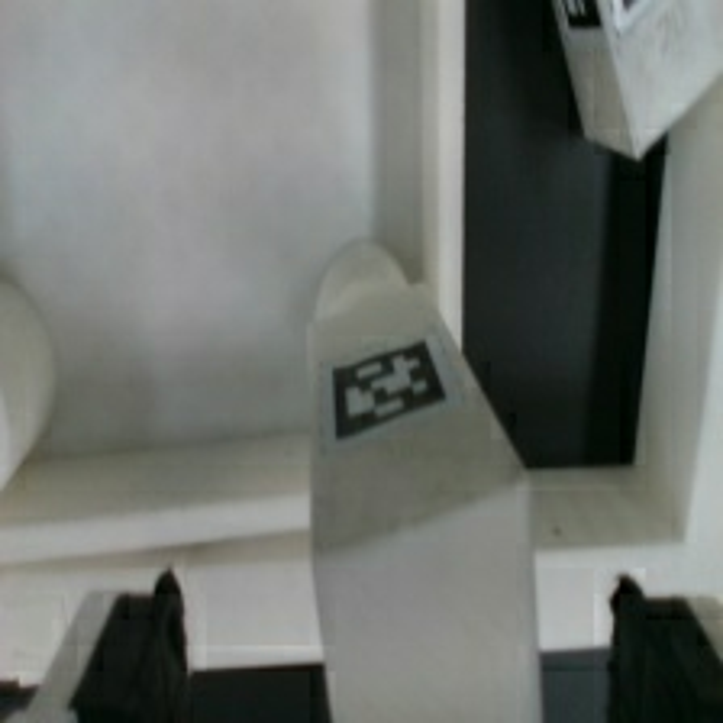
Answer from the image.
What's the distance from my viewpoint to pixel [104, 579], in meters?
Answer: around 0.150 meters
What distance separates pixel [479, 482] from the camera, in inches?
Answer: around 2.9 inches
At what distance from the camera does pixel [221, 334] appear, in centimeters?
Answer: around 16.5 centimeters
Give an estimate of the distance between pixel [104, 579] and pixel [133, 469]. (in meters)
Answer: around 0.022 meters
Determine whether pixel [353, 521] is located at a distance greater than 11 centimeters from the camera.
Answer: no
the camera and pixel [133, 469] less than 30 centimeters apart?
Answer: yes
